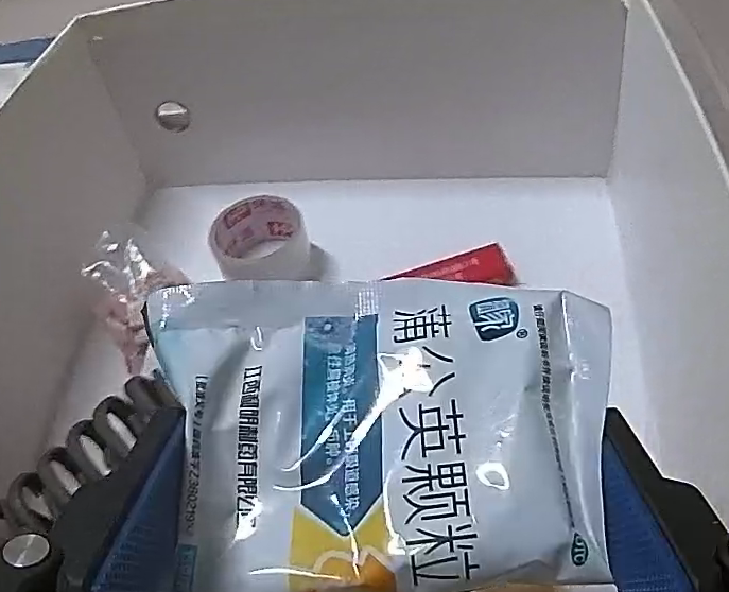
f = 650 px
[request] depth of the point at (226,196)
[reply] The point at (226,196) sits about 343mm away.
[request] Tell me the distance from the viewpoint to the point at (247,540).
[reply] 100mm from the camera.
[request] Pick the farther one: the point at (559,52) or the point at (547,150).
[reply] It would be the point at (547,150).
[request] Is the point at (19,115) or is the point at (290,97) the farther one from the camera?
[reply] the point at (290,97)
[request] What's the depth to the point at (314,13)?
[reply] It's roughly 264mm from the lens.
[request] How far apart, point to point, are the point at (290,97) and the point at (19,115)?
[reply] ~127mm
